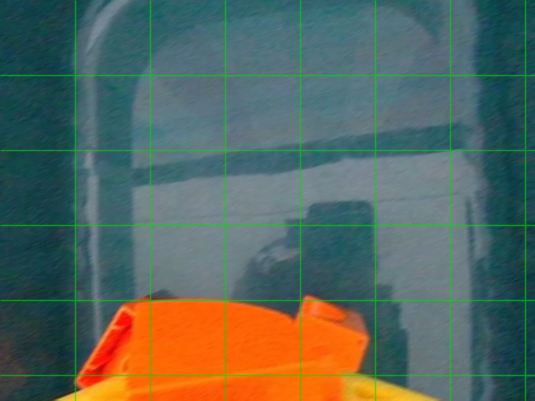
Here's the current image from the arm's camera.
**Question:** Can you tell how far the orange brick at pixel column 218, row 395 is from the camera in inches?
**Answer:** 2.6 inches.

